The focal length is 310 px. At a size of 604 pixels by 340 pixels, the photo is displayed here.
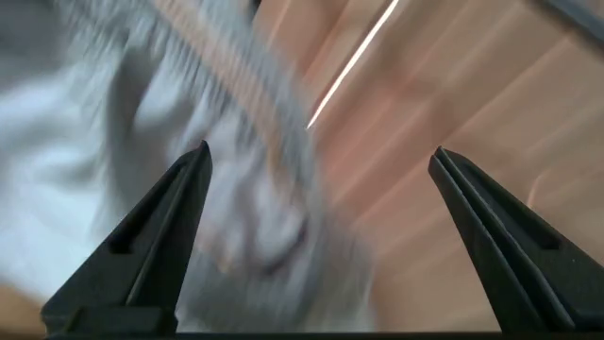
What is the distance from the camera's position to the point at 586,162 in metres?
0.49

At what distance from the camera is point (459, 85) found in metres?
0.54

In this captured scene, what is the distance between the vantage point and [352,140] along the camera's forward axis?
2.370 feet

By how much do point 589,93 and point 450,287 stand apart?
527mm

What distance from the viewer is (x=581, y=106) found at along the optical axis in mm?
462

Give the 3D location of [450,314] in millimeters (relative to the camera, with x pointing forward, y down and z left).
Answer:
(815, 383, -408)

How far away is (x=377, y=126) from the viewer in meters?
0.67

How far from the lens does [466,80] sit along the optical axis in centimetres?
52.9

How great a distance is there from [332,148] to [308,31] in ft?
0.90

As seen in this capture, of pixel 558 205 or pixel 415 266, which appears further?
pixel 415 266

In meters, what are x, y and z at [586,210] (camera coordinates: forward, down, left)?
(0.527, 0.068, -0.501)

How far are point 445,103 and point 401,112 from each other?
8.5 centimetres

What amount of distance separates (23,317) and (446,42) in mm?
1181

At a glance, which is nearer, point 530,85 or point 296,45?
point 530,85

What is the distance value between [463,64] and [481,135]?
0.14 metres

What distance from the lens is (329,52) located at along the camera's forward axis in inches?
25.24

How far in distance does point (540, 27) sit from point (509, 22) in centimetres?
4.1

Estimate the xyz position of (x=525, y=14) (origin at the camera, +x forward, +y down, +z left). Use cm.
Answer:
(44.3, -22.8, -33.2)

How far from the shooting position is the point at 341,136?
0.74 m

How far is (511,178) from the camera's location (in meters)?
0.57
